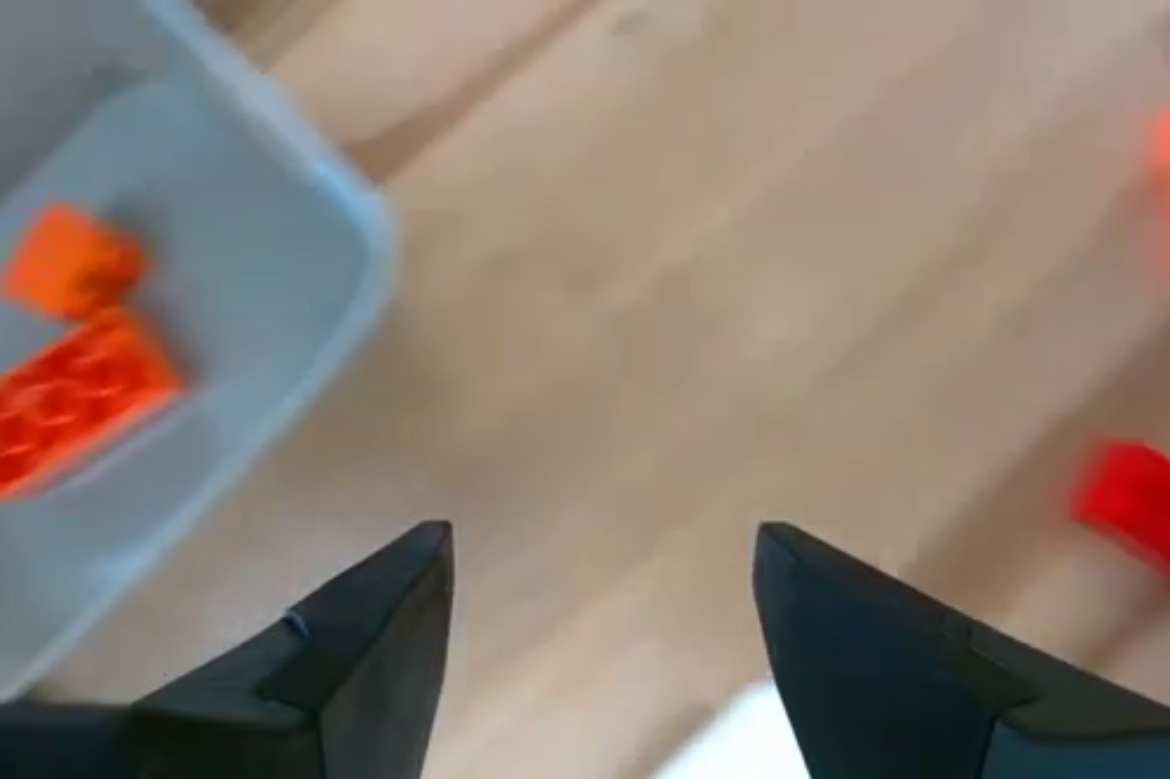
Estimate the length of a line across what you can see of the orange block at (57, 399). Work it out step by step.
Actual size: about 3.4 cm
Edge pixels: (32, 359), (91, 452)
Apparent size = sqrt((91 - 32)^2 + (452 - 359)^2) = 110 px
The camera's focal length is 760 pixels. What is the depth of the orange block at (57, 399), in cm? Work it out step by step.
Distance from the camera = focal length * actual size / apparent size = 760 * 3.4 / 110 = 23.5 cm
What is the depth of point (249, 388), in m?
0.261
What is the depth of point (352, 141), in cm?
26.5
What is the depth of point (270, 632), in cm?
7.1
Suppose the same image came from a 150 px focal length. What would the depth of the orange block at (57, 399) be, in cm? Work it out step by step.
Distance from the camera = focal length * actual size / apparent size = 150 * 3.4 / 110 = 4.6 cm
